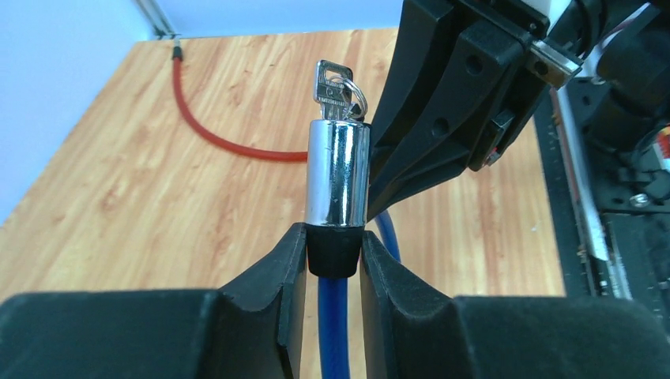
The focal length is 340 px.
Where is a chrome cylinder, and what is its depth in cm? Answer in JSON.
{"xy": [338, 153], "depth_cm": 12.1}
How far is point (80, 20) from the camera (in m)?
0.572
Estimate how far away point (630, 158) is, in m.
0.364
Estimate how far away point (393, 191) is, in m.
0.197
